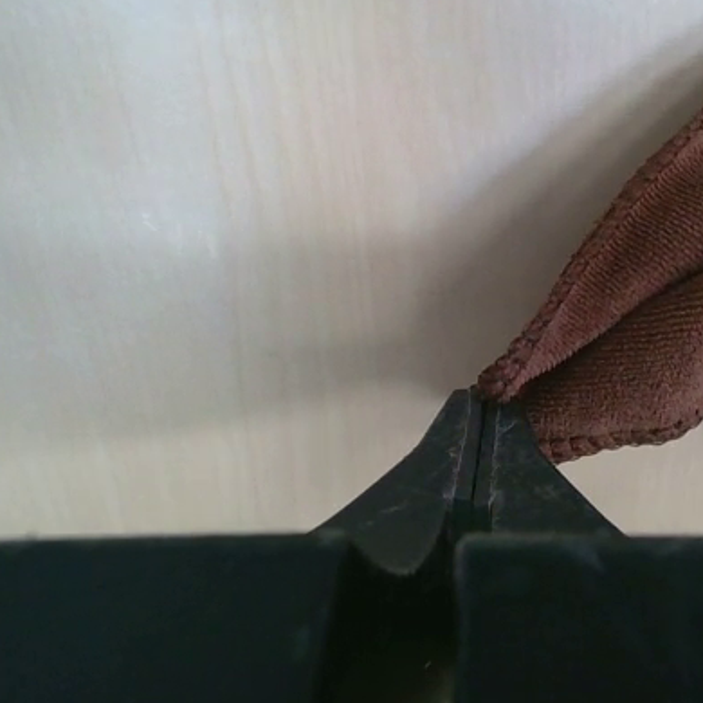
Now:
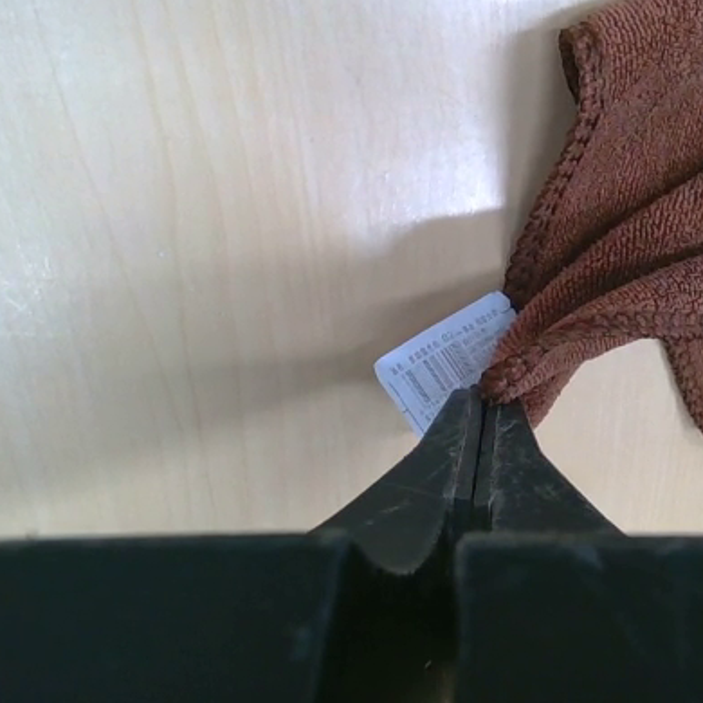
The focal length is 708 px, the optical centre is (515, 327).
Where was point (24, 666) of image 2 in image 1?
on the gripper
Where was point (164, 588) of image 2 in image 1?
on the gripper
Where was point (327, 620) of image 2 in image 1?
on the gripper
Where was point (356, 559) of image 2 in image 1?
on the gripper
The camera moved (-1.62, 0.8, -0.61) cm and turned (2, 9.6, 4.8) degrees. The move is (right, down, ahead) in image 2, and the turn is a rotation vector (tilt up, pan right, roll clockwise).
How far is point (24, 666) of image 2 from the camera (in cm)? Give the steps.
In image 1: it moves with the camera, so can't triangulate
Estimated depth: about 3.0 cm
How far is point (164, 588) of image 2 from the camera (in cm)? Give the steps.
In image 1: it moves with the camera, so can't triangulate
Estimated depth: about 3.2 cm
